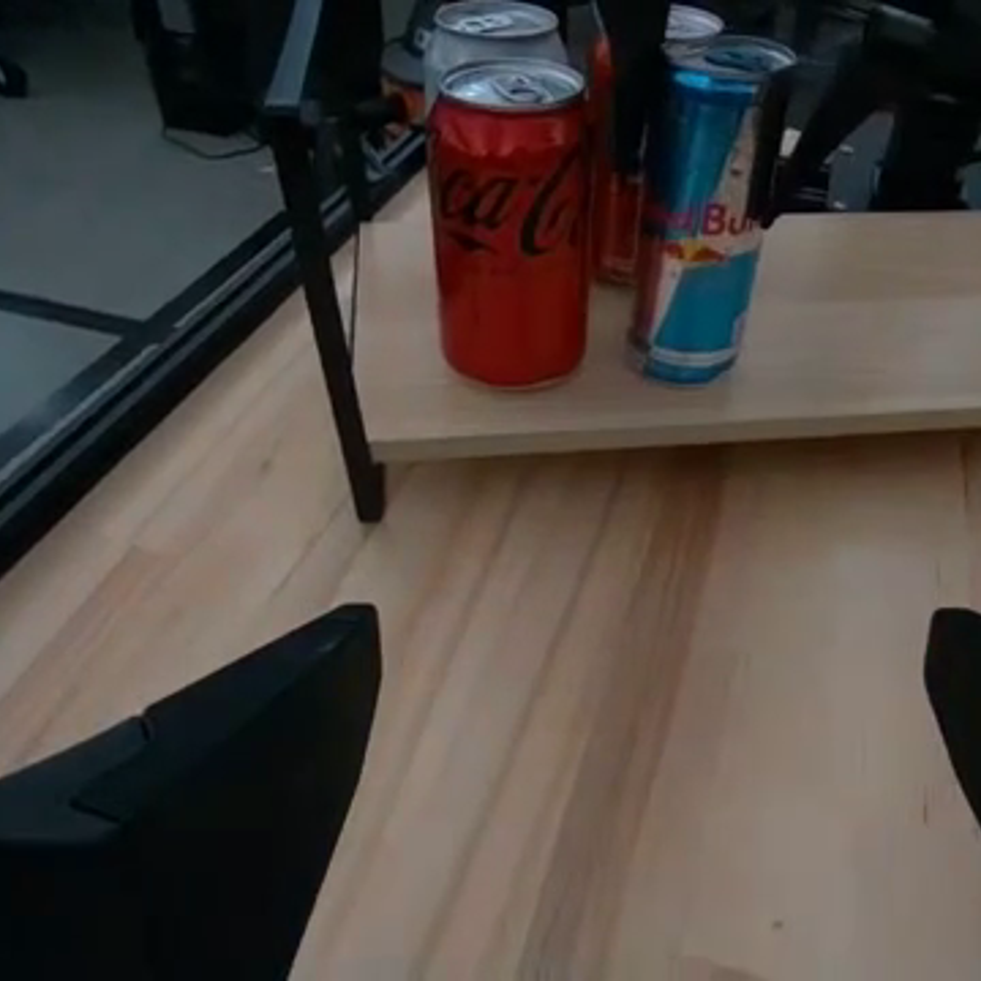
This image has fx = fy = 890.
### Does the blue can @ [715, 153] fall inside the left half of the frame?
No

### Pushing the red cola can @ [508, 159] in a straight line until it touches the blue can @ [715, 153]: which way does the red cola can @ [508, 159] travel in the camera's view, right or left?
Right

